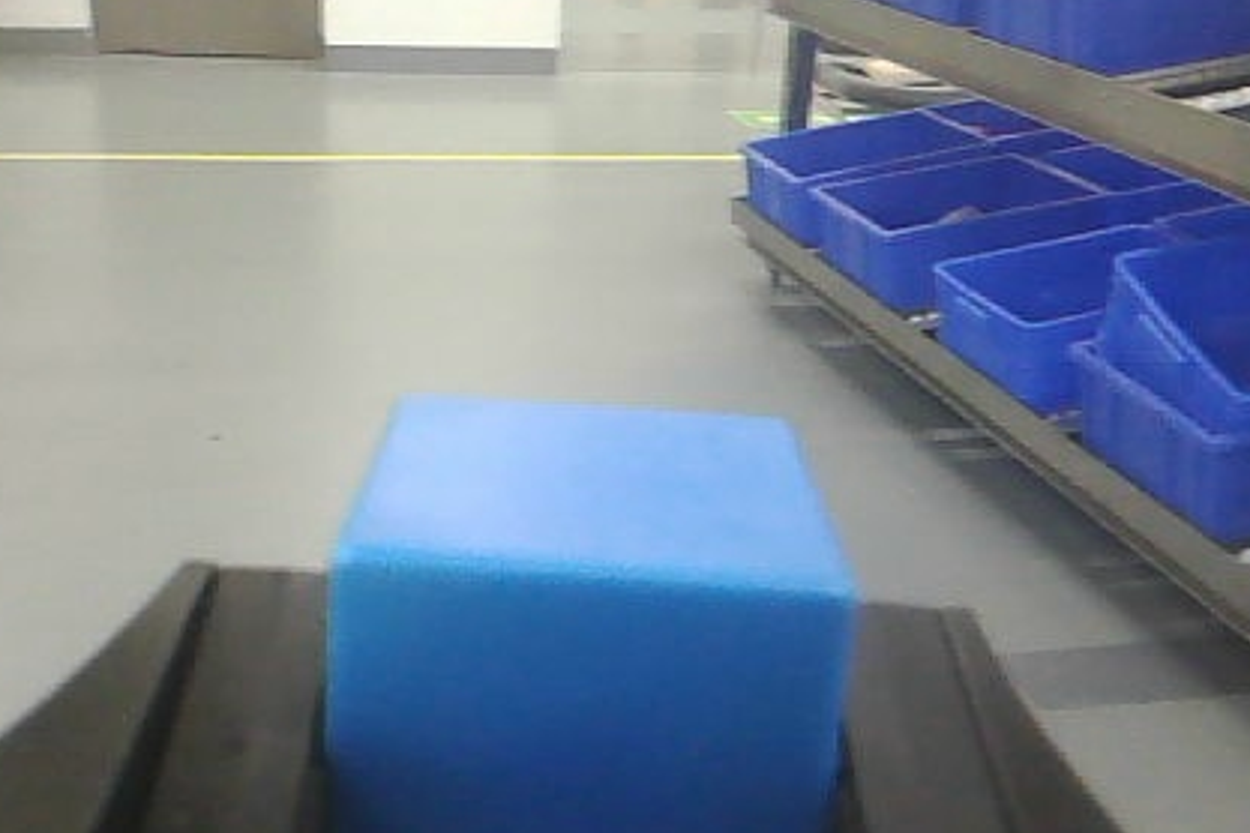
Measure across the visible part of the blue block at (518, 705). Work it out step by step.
Actual size ≈ 3.2 cm
Edges: (330, 693), (839, 726)
Size in pixels = sqrt((839 - 330)^2 + (726 - 693)^2) = 510 px
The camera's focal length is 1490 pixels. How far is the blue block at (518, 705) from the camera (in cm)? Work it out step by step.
Distance = focal length * actual size / size in pixels = 1490 * 3.2 / 510 = 9.3 cm
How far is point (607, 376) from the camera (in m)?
2.905
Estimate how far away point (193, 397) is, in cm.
274.9
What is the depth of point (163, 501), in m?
2.357
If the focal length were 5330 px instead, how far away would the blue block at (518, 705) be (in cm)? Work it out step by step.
Distance = focal length * actual size / size in pixels = 5330 * 3.2 / 510 = 33.4 cm
